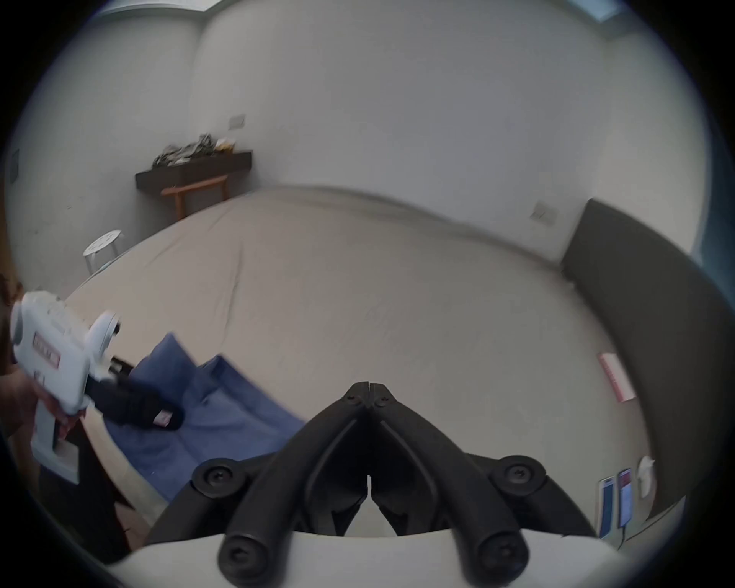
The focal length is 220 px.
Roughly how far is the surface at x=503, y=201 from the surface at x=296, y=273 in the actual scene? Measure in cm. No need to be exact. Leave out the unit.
119
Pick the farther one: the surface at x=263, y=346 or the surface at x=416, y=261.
surface at x=416, y=261
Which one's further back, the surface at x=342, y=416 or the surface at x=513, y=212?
surface at x=513, y=212
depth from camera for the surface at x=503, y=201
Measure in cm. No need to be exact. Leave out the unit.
103
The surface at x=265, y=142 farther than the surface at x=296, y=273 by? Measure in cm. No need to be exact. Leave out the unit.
66
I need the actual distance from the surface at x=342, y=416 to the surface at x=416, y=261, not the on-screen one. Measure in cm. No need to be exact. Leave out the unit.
64
